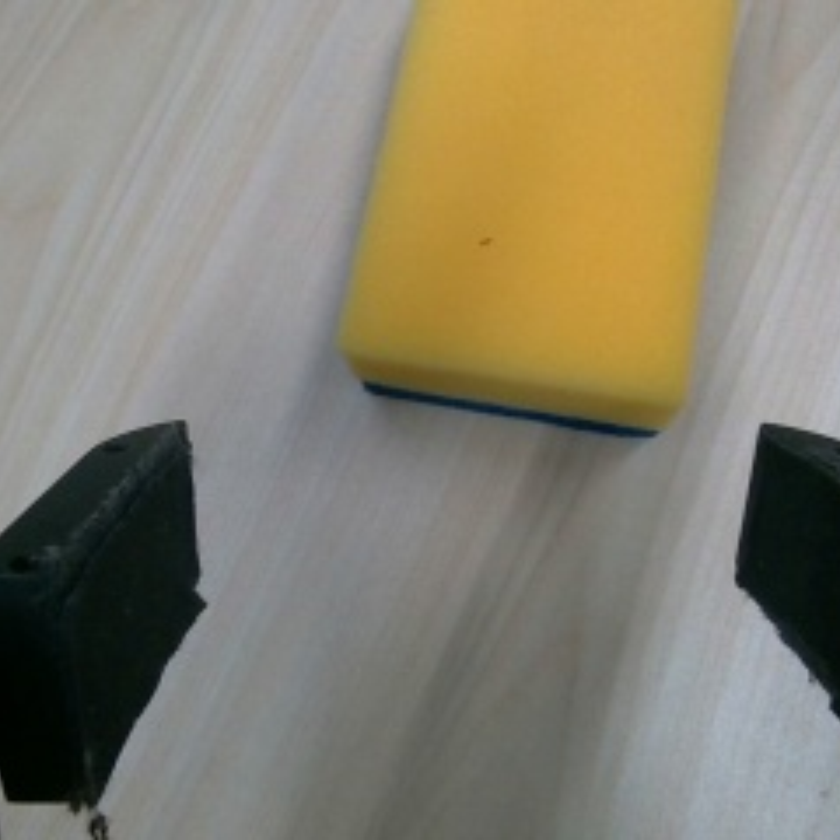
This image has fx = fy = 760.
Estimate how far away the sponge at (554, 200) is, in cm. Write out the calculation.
Physical span ≈ 6.7 cm
Edges: (377, 177), (707, 220)
Span in the image = √((707 - 377)² + (220 - 177)²) = 333 px
Distance = focal length × physical span / span in the image = 760 × 6.7 / 333 = 15.3 cm
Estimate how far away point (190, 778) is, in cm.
17.2
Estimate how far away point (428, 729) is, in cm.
16.7
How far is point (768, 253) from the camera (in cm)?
18.0
